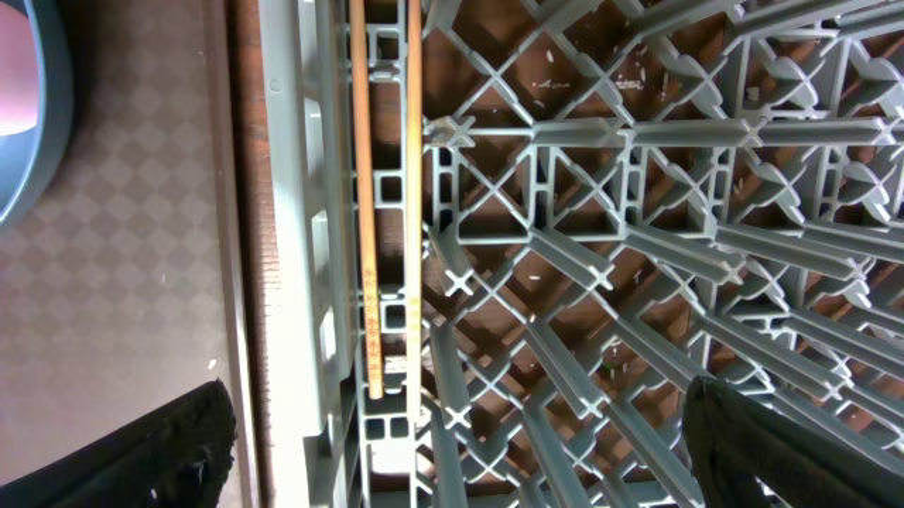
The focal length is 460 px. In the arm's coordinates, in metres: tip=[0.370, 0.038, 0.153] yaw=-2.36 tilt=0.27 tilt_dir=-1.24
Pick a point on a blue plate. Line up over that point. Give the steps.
Blue plate: pixel (33, 148)
Where the gripper would land: (416, 270)
Offset right in the image ≈ -0.149 m
Offset up in the image ≈ 0.059 m
Image right, in the arm's axes = (cos(yaw), sin(yaw)) = (cos(-2.36), sin(-2.36)) = (-0.710, -0.704)
Image up, in the arm's axes = (-sin(yaw), cos(yaw)) = (0.704, -0.710)
Move = offset right · image right + offset up · image up = -0.149 · (-0.710, -0.704) + 0.059 · (0.704, -0.710) = (0.147, 0.063) m
Target = tip + move = (0.370, 0.038) + (0.147, 0.063) = (0.517, 0.101) m
Distance to move = √(0.147² + 0.063²) = 0.160 m
Lined up to begin with (within 0.02 m)? 0.160 ≥ 0.02, so no
